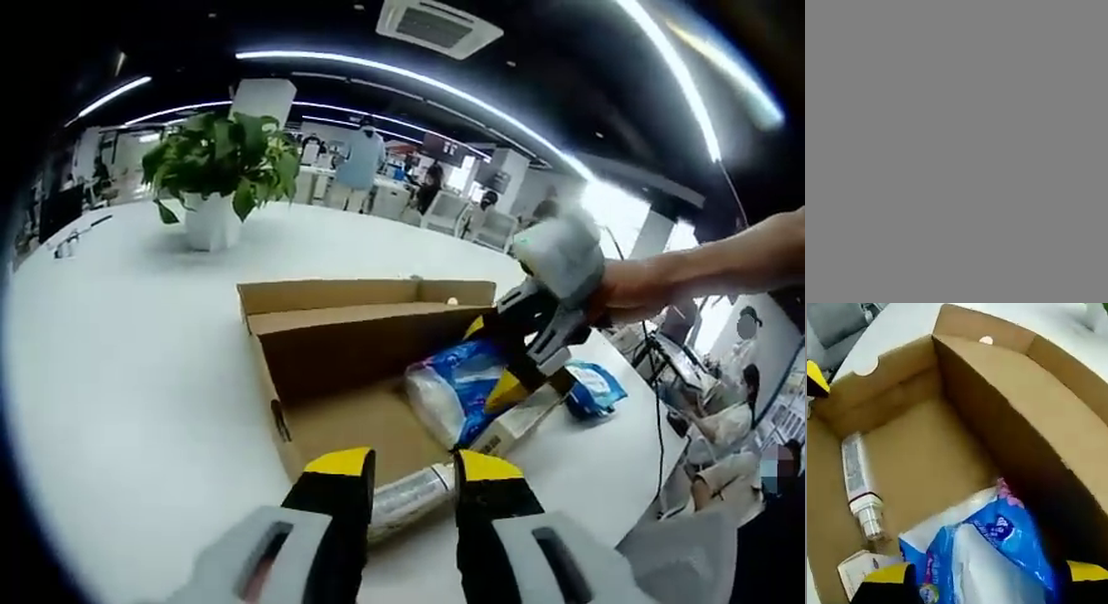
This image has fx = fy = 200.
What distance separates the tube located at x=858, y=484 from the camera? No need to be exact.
17 centimetres
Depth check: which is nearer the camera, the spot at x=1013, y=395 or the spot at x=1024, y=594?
The spot at x=1024, y=594
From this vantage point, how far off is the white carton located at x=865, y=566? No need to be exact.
10 centimetres
